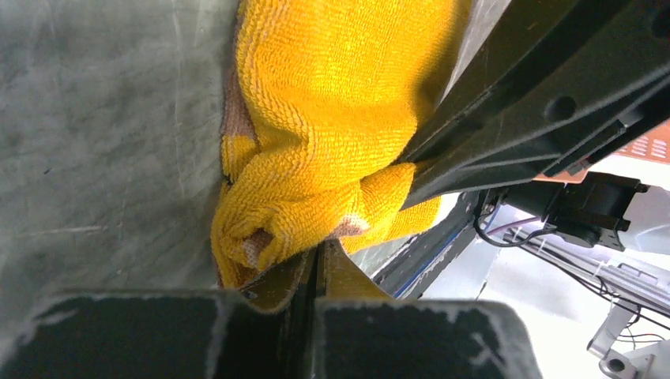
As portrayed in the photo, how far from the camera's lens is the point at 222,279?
117mm

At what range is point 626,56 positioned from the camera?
0.10 meters

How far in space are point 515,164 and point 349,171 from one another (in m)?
0.10

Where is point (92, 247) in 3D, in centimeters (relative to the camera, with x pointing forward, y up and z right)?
(9.2, -1.5, -6.6)

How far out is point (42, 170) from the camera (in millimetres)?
77

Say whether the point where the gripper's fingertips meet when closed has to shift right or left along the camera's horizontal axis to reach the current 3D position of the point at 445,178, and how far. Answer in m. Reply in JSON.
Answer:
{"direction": "right", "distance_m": 0.055}

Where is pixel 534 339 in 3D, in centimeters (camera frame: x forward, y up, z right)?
(101.0, -44.2, 60.0)

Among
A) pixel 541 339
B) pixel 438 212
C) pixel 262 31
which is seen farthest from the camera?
pixel 541 339

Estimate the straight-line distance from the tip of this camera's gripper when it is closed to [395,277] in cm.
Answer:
17.1

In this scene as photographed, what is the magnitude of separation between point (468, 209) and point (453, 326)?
0.40m

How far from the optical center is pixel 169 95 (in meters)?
0.09

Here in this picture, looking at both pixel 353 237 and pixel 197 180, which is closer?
pixel 197 180

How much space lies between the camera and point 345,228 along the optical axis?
0.396ft

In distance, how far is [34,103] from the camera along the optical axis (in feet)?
0.23

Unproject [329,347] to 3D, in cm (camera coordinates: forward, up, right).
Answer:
(3.1, -1.4, 0.0)

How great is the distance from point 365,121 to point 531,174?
98 mm

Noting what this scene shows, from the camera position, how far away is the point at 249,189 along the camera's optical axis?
10.3cm

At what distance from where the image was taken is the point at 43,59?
0.227 ft

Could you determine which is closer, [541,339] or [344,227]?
[344,227]

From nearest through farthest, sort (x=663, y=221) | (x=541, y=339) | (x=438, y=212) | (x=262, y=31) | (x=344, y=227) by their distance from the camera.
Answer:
(x=262, y=31) < (x=344, y=227) < (x=438, y=212) < (x=663, y=221) < (x=541, y=339)

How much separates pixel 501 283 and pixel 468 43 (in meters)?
1.00

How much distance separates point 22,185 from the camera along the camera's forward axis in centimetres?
7.5

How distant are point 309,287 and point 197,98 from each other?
0.203ft

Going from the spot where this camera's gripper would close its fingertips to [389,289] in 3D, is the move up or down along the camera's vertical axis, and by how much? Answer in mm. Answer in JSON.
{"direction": "down", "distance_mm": 69}

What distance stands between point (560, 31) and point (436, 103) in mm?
63

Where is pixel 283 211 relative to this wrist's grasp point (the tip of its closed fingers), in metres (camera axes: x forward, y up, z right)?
(-0.048, 0.012, -0.009)
